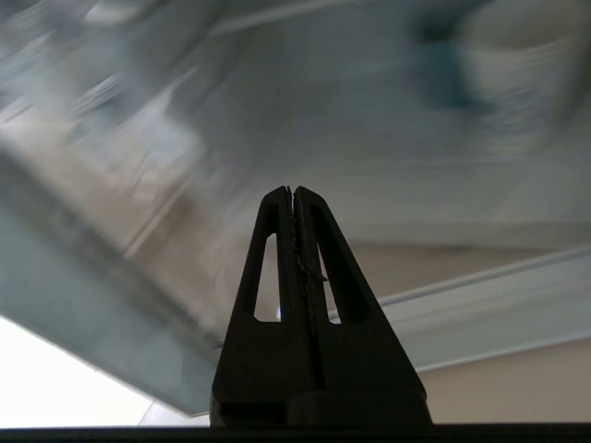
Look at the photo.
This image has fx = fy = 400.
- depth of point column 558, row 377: 28.9 cm
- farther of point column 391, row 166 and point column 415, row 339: point column 391, row 166
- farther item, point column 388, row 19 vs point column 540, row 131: point column 388, row 19
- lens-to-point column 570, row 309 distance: 30.8 cm
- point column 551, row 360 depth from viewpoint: 29.5 cm
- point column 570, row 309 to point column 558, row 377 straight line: 5.1 cm
